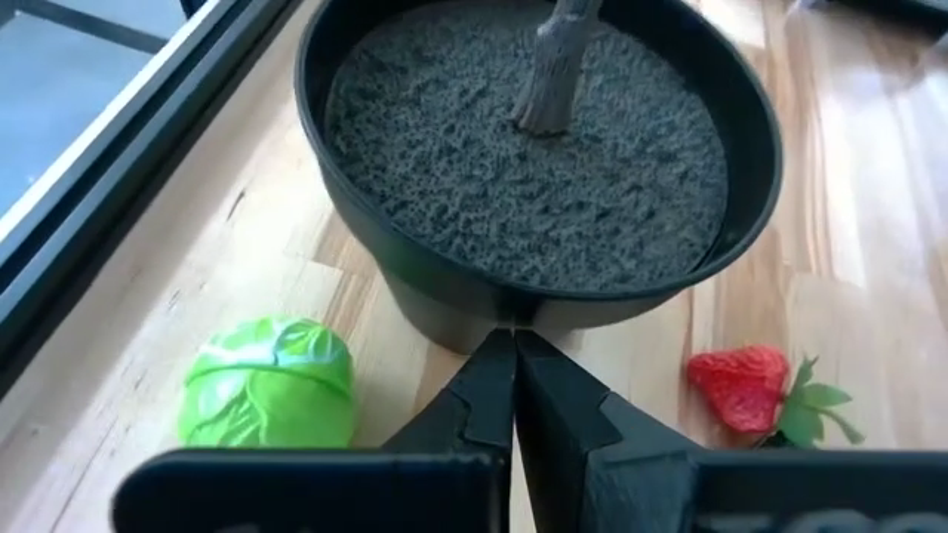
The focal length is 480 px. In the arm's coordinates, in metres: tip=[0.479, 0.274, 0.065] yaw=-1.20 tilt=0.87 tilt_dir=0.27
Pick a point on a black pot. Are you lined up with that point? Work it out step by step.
Black pot: at (419, 271)
Where the gripper would land, going straight down: (522, 354)
Offset right in the picture ~ -0.024 m
Offset up in the picture ~ 0.011 m
Picture right, in the arm's axes = (cos(yaw), sin(yaw)) = (cos(-1.20), sin(-1.20)) = (0.362, -0.932)
Picture up, in the arm's axes = (-sin(yaw), cos(yaw)) = (0.932, 0.362)
Move = offset right * picture right + offset up * picture up = -0.024 * (0.362, -0.932) + 0.011 * (0.932, 0.362) = (0.002, 0.026) m
New position = tip + move = (0.479, 0.274) + (0.002, 0.026) = (0.481, 0.300) m
Length of the move = sqrt(0.002**2 + 0.026**2) = 0.026 m
Lined up (within 0.02 m)? 0.026 >= 0.02, so no
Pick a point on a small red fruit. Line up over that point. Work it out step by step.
Small red fruit: at (738, 376)
Where the gripper would land, going straight down: (522, 354)
Offset right in the picture ~ 0.092 m
Offset up in the picture ~ 0.015 m (as if seen from straight overhead; perspective puts the point's pixel below the landing spot)
Picture right, in the arm's axes = (cos(yaw), sin(yaw)) = (cos(-1.20), sin(-1.20)) = (0.362, -0.932)
Picture up, in the arm's axes = (-sin(yaw), cos(yaw)) = (0.932, 0.362)
Move = offset right * picture right + offset up * picture up = 0.092 * (0.362, -0.932) + 0.015 * (0.932, 0.362) = (0.047, -0.080) m
New position = tip + move = (0.479, 0.274) + (0.047, -0.080) = (0.526, 0.194) m
Length of the move = sqrt(0.047**2 + (-0.080)**2) = 0.093 m
Lined up before moving (within 0.02 m)? 0.093 >= 0.02, so no
